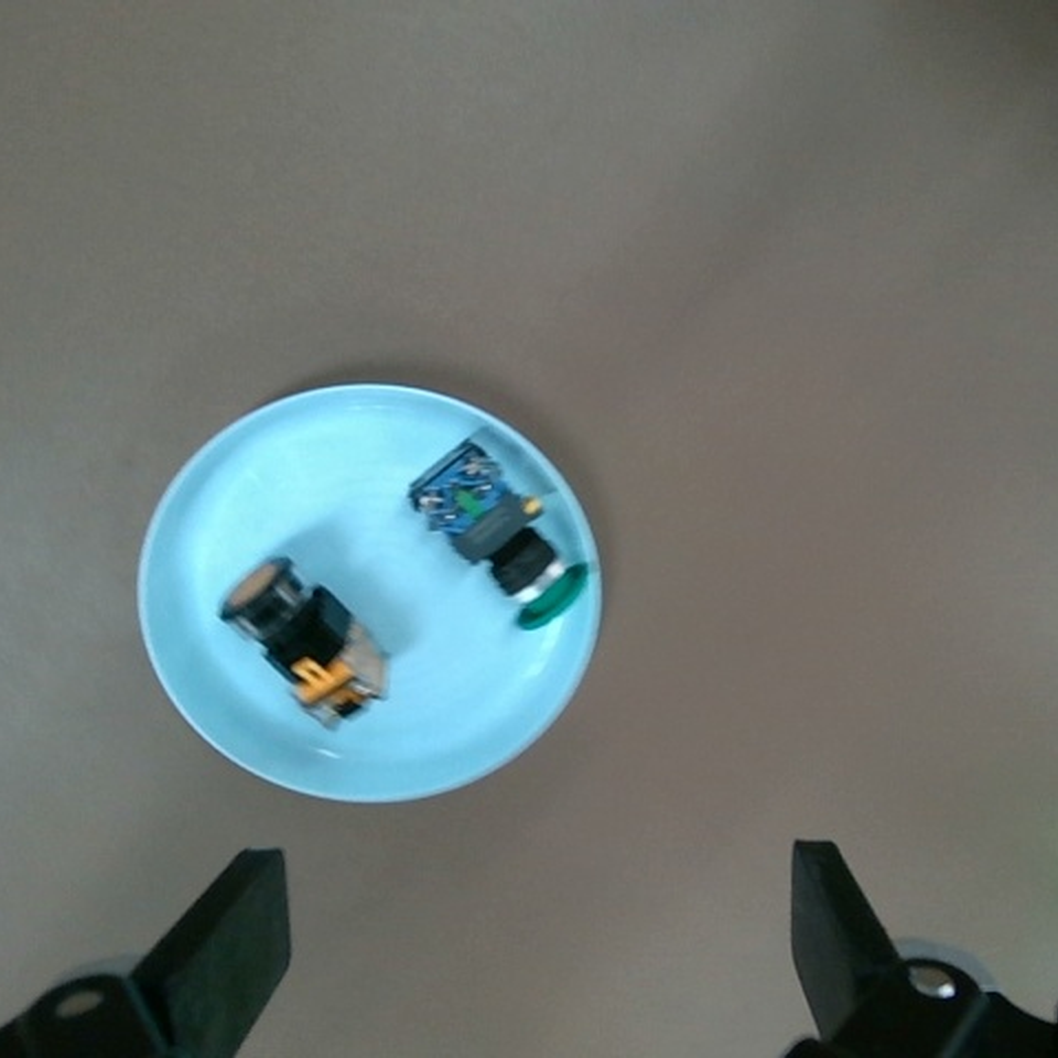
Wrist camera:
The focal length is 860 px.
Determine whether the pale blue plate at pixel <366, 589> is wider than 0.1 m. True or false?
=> true
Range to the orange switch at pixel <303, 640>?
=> 33.3 cm
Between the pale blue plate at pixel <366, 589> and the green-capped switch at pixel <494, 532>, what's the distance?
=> 6.9 cm
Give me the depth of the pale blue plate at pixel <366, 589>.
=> 36.8 cm
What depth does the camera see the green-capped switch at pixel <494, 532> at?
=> 34.2 cm
